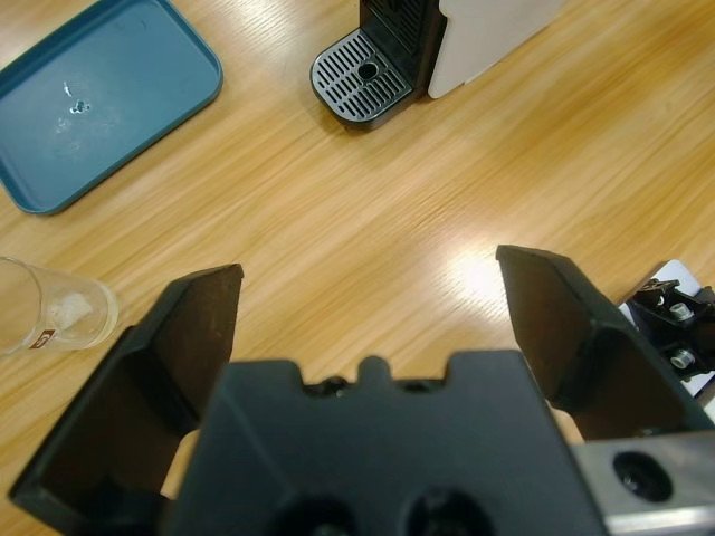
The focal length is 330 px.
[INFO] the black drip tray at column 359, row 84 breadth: 0.089 m
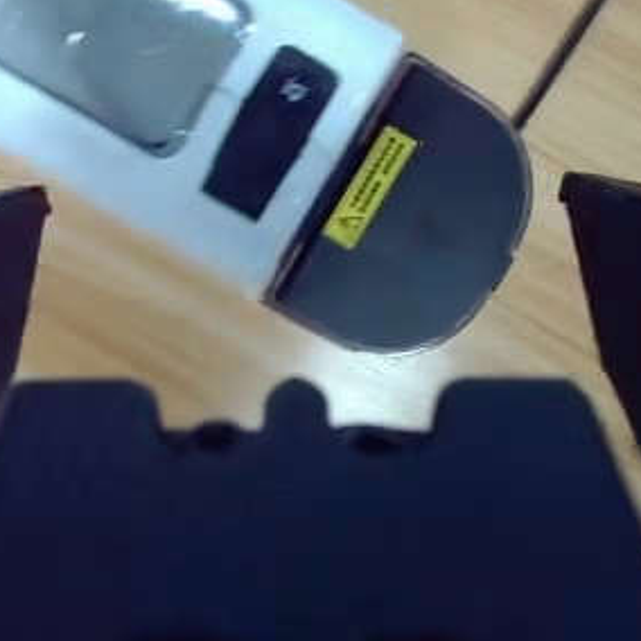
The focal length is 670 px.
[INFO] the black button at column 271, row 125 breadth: 0.020 m
